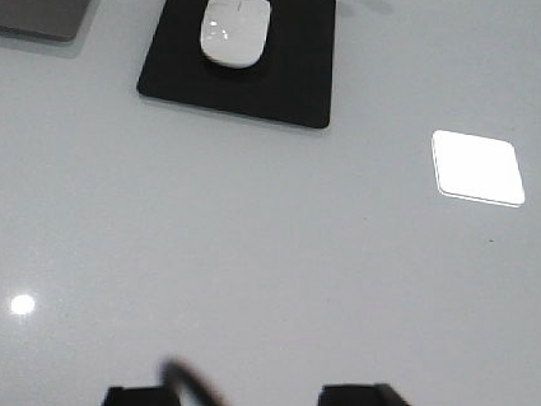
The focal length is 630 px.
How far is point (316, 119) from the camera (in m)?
0.531
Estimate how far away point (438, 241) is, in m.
0.471
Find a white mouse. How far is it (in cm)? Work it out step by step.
Pixel: (237, 17)
Opposite edges: (201, 25), (266, 35)
Apparent size = √((266 − 201)² + (35 − 25)²) = 66 px
Actual size ≈ 5.8 cm
Distance from the camera = focal length × actual size / apparent size = 630 × 5.8 / 66 = 55.4 cm
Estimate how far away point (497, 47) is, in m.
0.637
